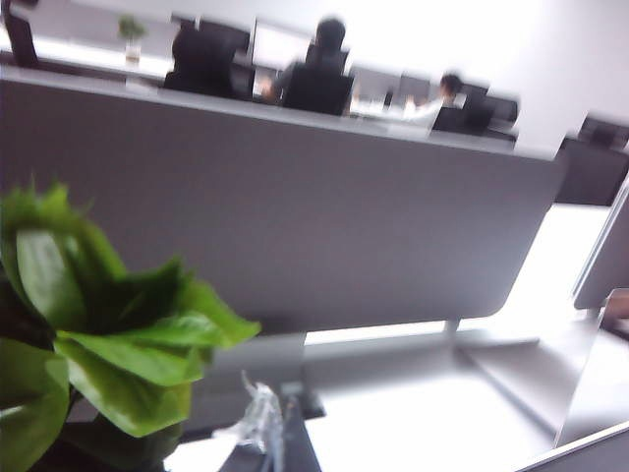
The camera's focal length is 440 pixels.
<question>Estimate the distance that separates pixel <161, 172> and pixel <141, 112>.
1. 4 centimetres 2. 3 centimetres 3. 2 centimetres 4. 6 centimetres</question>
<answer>4. 6 centimetres</answer>
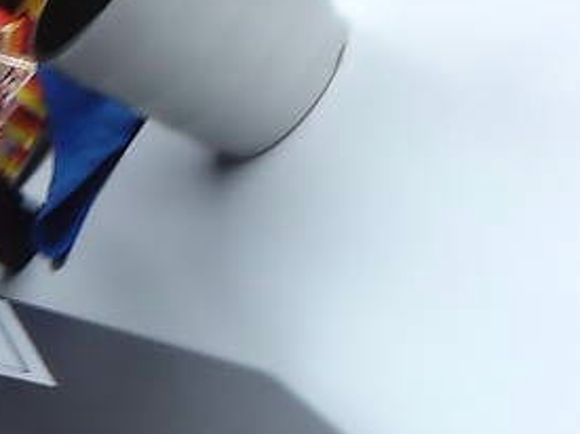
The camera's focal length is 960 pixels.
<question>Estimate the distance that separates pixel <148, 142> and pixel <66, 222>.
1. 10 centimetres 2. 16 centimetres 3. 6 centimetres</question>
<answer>1. 10 centimetres</answer>
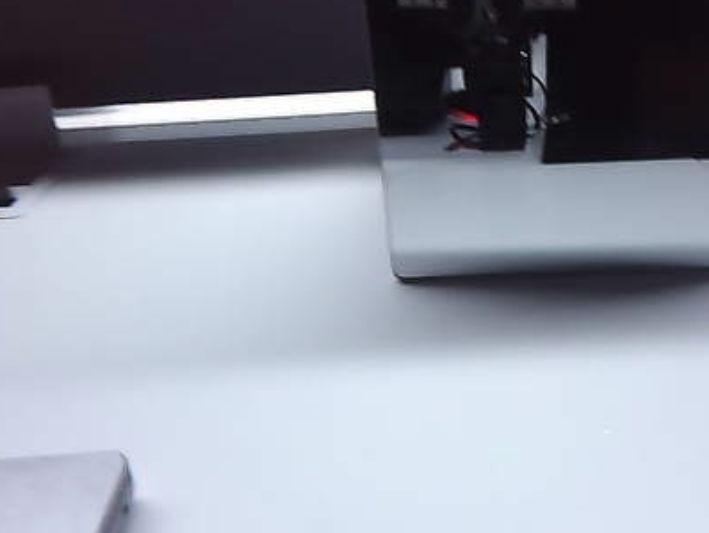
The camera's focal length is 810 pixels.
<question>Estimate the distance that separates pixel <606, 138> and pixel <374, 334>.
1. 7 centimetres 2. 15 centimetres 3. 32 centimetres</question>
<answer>2. 15 centimetres</answer>
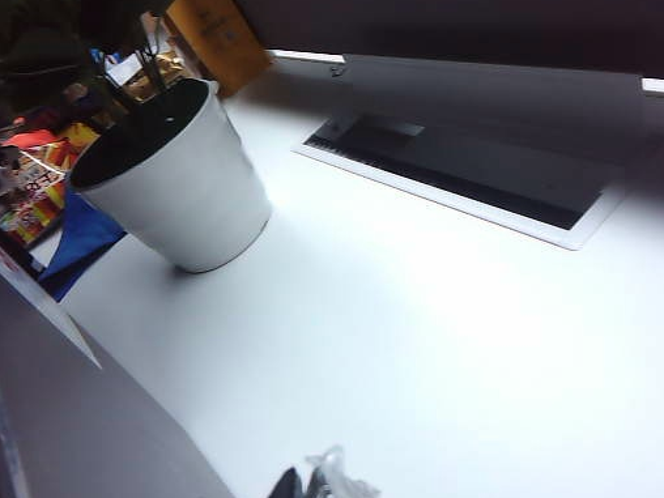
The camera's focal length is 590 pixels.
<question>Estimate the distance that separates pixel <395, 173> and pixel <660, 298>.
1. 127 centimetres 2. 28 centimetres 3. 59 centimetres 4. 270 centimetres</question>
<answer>2. 28 centimetres</answer>
